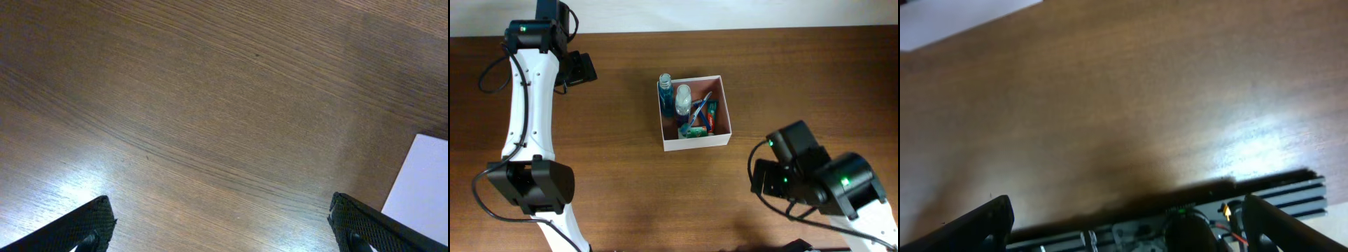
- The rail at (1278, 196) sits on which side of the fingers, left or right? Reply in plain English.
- For alignment with the rail at (1278, 196), the direction of travel is right.
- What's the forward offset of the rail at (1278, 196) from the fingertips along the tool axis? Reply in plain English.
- Projected onto the approach axis, the distance from the fingertips to the rail at (1278, 196) comes to 0.171m.
